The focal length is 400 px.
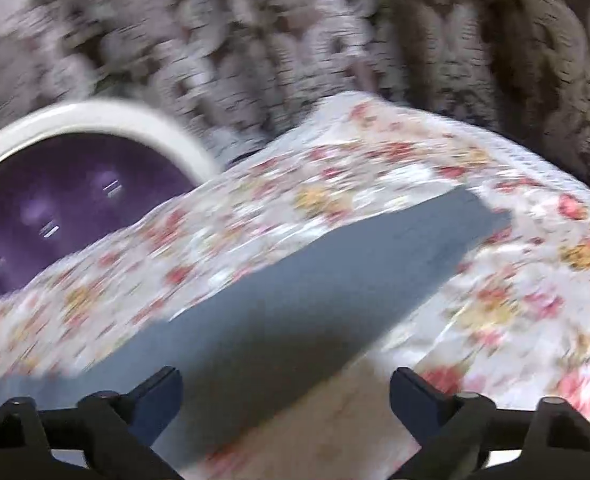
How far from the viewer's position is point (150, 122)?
45.6cm

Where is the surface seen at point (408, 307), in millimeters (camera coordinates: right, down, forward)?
(61, 35, 206)

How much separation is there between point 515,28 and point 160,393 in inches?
15.40

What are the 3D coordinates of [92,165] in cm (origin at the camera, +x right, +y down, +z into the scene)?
(-23.9, -9.4, 42.6)

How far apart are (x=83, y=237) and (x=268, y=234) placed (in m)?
0.270

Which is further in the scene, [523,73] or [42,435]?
[523,73]

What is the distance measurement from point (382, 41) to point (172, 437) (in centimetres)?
46.4

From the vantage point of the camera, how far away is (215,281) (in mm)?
282

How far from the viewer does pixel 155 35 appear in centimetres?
40.2

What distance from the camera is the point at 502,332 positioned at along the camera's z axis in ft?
0.570

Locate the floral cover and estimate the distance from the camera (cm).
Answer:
(575, 337), 15.6 cm

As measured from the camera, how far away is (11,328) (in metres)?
0.341

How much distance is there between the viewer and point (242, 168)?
1.447 ft

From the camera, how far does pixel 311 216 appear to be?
0.312 metres

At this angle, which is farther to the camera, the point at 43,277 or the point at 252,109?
the point at 252,109

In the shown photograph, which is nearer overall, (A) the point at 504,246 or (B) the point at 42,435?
(B) the point at 42,435

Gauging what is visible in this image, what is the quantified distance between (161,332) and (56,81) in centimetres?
36.6

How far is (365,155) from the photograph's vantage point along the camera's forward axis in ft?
1.214
